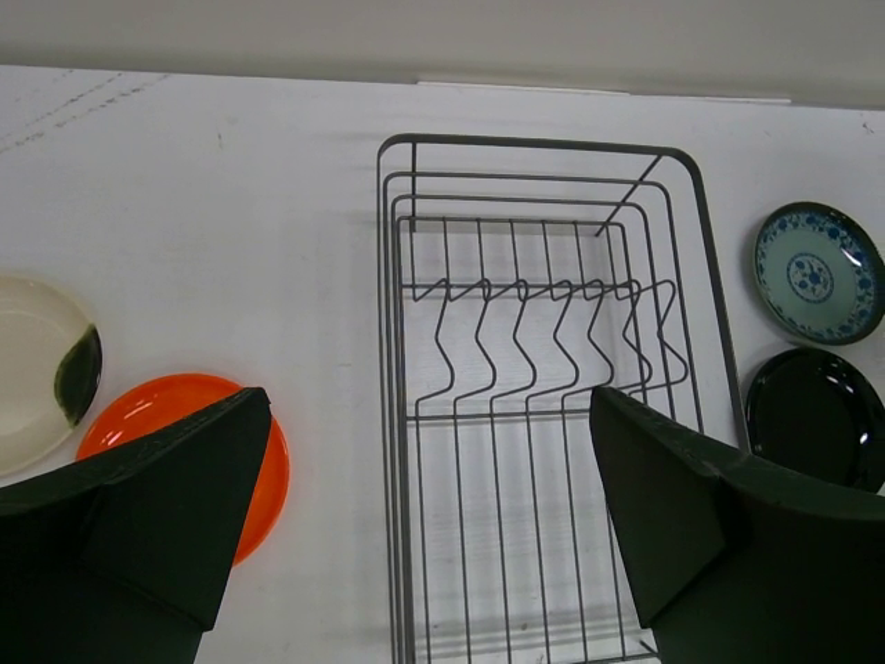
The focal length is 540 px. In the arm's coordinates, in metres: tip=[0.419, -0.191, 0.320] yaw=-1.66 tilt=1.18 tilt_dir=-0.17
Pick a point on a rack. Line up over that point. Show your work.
Rack: at (548, 273)
Where the gripper would land: (373, 463)
Gap right in the image ~ 0.153 m
Gap up in the image ~ 0.170 m
Image right, in the arm's axes = (cos(yaw), sin(yaw)) = (cos(-1.66), sin(-1.66)) = (-0.089, -0.996)
Image up, in the arm's axes = (-sin(yaw), cos(yaw)) = (0.996, -0.089)
Move = gap right * image right + gap up * image up = 0.153 * (-0.089, -0.996) + 0.170 * (0.996, -0.089) = (0.156, -0.168) m
Target = tip + move = (0.419, -0.191) + (0.156, -0.168) = (0.575, -0.359) m
Length of the move = sqrt(0.156**2 + (-0.168)**2) = 0.229 m
Lined up before the move (within 0.02 m)? 0.229 >= 0.02, so no
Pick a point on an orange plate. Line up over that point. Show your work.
Orange plate: at (155, 404)
Where the gripper would land: (373, 463)
Gap right in the image ~ -0.166 m
Gap up in the image ~ 0.042 m
Image right, in the arm's axes = (cos(yaw), sin(yaw)) = (cos(-1.66), sin(-1.66)) = (-0.089, -0.996)
Image up, in the arm's axes = (-sin(yaw), cos(yaw)) = (0.996, -0.089)
Move = gap right * image right + gap up * image up = -0.166 * (-0.089, -0.996) + 0.042 * (0.996, -0.089) = (0.057, 0.162) m
Target = tip + move = (0.419, -0.191) + (0.057, 0.162) = (0.476, -0.029) m
Length of the move = sqrt(0.057**2 + 0.162**2) = 0.172 m
Lined up before the move (within 0.02 m)? 0.172 >= 0.02, so no
